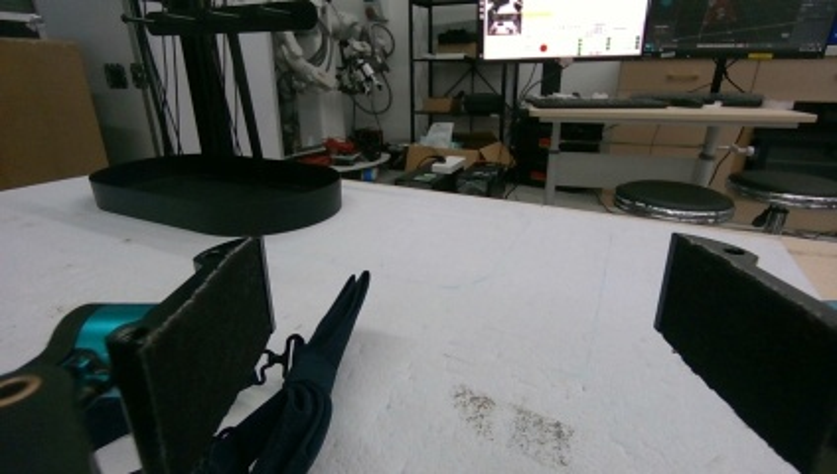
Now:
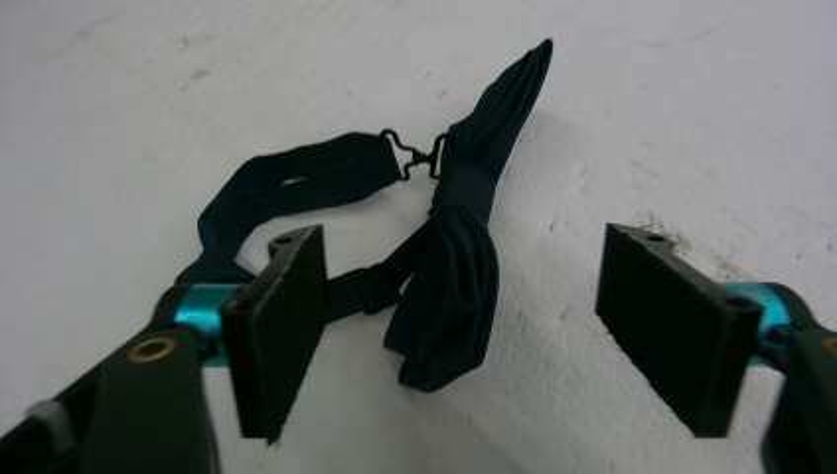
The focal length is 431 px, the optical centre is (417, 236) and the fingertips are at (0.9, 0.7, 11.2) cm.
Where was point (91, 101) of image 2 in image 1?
out of view
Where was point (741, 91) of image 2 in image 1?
[510, 307]
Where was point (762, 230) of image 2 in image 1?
[540, 384]
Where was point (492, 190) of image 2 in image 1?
[333, 373]
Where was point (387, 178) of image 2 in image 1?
[246, 381]
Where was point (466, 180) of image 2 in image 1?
[311, 363]
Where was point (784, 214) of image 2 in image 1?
[551, 372]
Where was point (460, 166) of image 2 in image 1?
[306, 354]
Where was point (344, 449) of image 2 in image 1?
out of view
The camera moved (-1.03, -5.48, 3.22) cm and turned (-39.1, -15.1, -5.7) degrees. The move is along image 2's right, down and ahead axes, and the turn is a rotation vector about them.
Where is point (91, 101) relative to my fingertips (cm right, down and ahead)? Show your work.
Same point in image 1: out of view, so can't triangulate
Estimated depth: about 21.8 cm
Right of the camera: about -16.7 cm
Down from the camera: about -6.9 cm
Offset = (right, down, depth) - fingertips = (-16.7, -6.9, 21.8) - (0.9, 0.7, 11.2) = (-17.6, -7.6, 10.6) cm
Between the fingers? no
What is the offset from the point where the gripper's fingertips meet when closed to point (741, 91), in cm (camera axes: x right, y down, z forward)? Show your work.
Same point in image 1: (510, 307)
Lens distortion: small
With the camera's turn undone = (510, 307) rotated by (39.1, 15.1, 5.7) degrees = (674, -2)
Parallax in y = -2 - 91 = -93 px
Pixels from centre = -2 - 236 = -238 px
Depth = (focal length * move down - pixels from centre * move ahead) / parallax = (431 * (-5.48) - (-238) * 3.22) / (-93) = (-2361.88 - (-766.36)) / (-93) = -1595.52 / (-93) = 17.2 cm
Right of the camera: about 13.1 cm
Down from the camera: about -5.8 cm
Offset = (right, down, depth) - fingertips = (13.1, -5.8, 17.2) - (0.9, 0.7, 11.2) = (12.2, -6.5, 6.0) cm
Between the fingers? no
